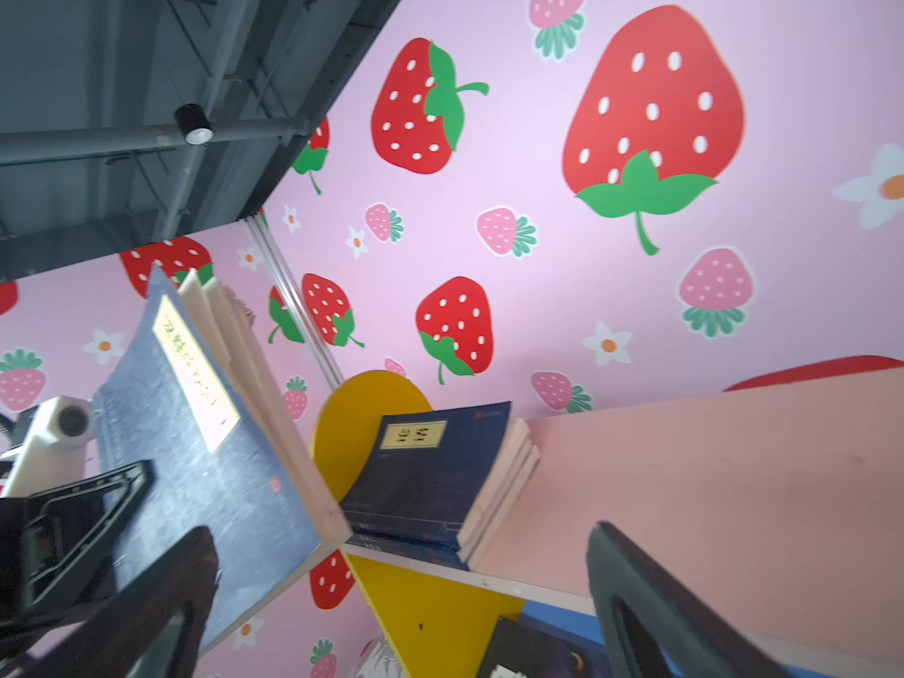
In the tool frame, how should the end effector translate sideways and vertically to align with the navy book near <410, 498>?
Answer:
right: 0.4 in, down: 7.4 in
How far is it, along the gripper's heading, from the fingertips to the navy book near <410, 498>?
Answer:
7.0 in
